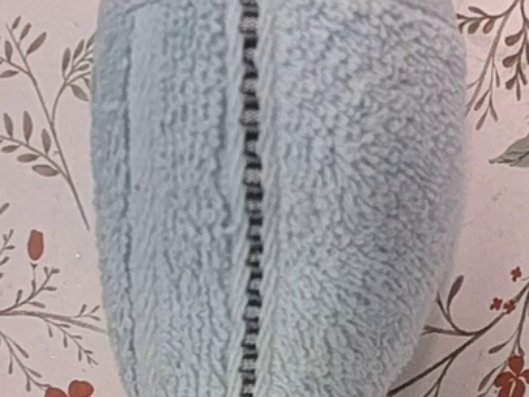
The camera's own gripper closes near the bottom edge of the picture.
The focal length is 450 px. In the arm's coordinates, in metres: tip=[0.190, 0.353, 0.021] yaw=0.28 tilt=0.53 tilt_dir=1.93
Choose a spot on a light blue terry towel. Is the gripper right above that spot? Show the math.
Light blue terry towel: at (280, 99)
Spot straight below the gripper: (248, 364)
Offset right in the image ≈ 0.008 m
Offset up in the image ≈ 0.055 m
Image right, in the arm's axes = (cos(yaw), sin(yaw)) = (cos(0.28), sin(0.28)) = (0.961, 0.276)
Image up, in the arm's axes = (-sin(yaw), cos(yaw)) = (-0.276, 0.961)
Move = offset right × image right + offset up × image up = 0.008 × (0.961, 0.276) + 0.055 × (-0.276, 0.961) = (-0.007, 0.055) m
Goal = tip + move = (0.190, 0.353) + (-0.007, 0.055) = (0.183, 0.408) m
Length of the move = √((-0.007)² + 0.055²) = 0.055 m
Lined up (within 0.02 m)? 0.055 ≥ 0.02, so no
